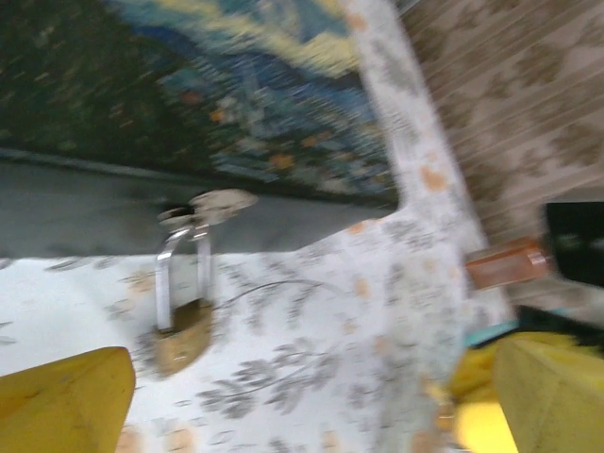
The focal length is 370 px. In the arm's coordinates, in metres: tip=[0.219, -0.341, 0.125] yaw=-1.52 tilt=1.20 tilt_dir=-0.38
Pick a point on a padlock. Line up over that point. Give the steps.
Padlock: at (183, 335)
Spot straight below the gripper: (132, 398)
Error right in the picture ≈ 0.005 m
Error up in the picture ≈ 0.023 m
Picture right, in the arm's axes = (cos(yaw), sin(yaw)) = (cos(-1.52), sin(-1.52)) = (0.051, -0.999)
Picture up, in the arm's axes = (-sin(yaw), cos(yaw)) = (0.999, 0.051)
Move = error right × picture right + error up × picture up = 0.005 × (0.051, -0.999) + 0.023 × (0.999, 0.051) = (0.023, -0.004) m
Target = tip + move = (0.219, -0.341) + (0.023, -0.004) = (0.242, -0.345) m
Length of the move = √(0.023² + (-0.004)²) = 0.023 m
Lined up before moving (within 0.02 m)? 0.023 ≥ 0.02, so no
